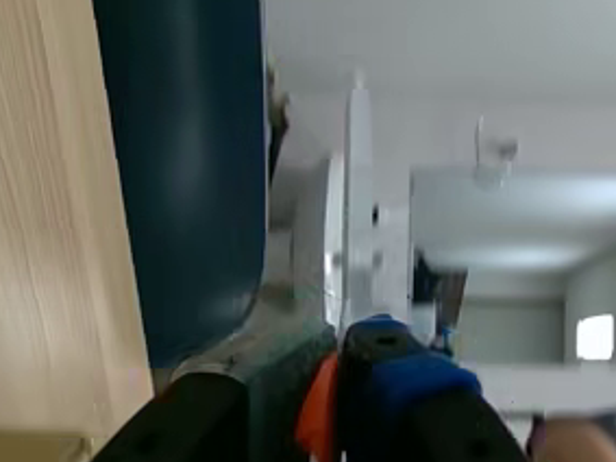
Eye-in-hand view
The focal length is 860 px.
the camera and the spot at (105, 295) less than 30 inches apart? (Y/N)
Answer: Y
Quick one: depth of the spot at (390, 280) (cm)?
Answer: 268.7 centimeters
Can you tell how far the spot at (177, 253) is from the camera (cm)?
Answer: 59.8 centimeters
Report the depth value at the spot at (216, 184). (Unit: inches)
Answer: 23.6 inches
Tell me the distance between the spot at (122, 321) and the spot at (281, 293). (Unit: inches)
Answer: 78.5 inches
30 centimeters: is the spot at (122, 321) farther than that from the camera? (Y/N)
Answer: Y
